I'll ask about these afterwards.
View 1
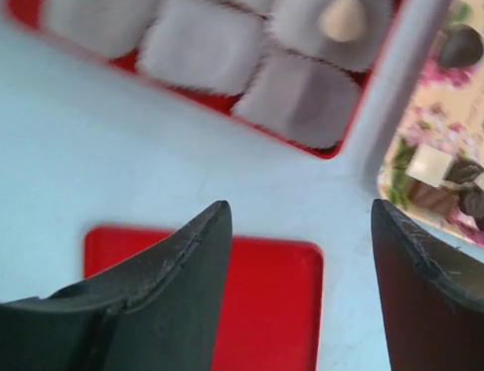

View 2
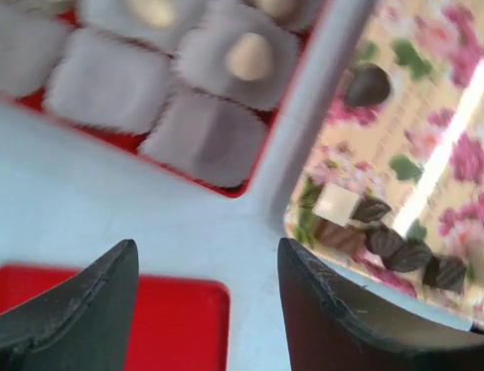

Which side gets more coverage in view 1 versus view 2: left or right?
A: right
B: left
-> B
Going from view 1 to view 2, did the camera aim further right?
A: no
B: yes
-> B
